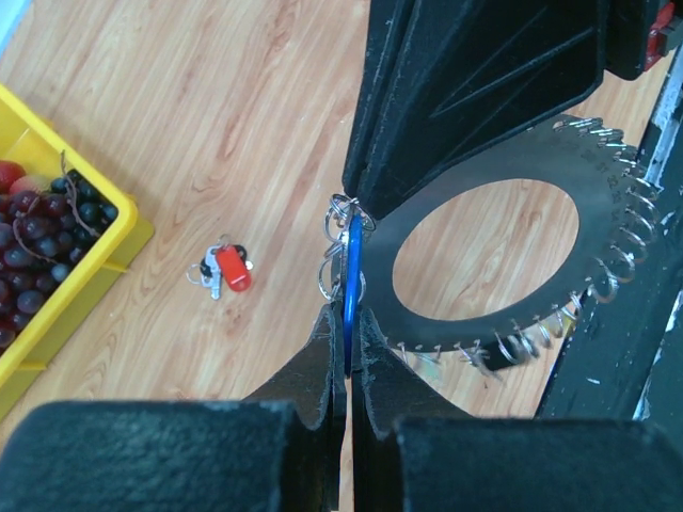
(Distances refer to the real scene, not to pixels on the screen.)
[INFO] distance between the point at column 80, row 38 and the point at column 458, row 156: 58.0cm
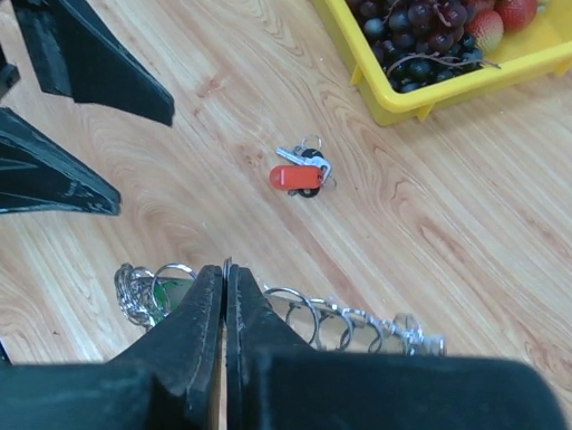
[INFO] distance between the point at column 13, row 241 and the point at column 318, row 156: 28.9cm
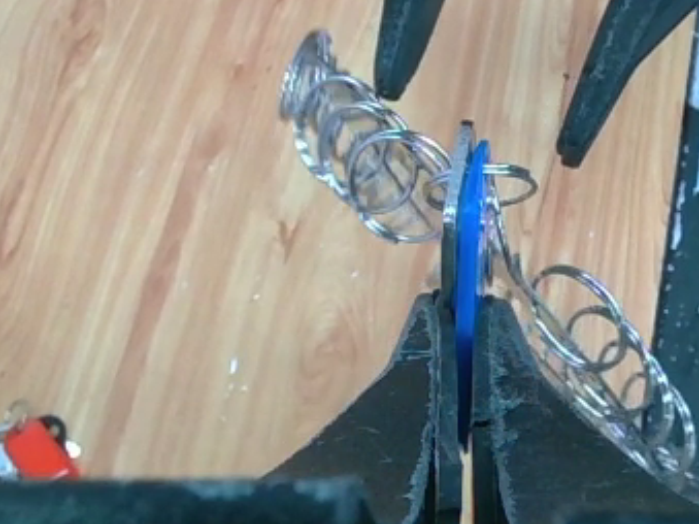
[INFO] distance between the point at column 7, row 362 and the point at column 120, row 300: 6.7cm
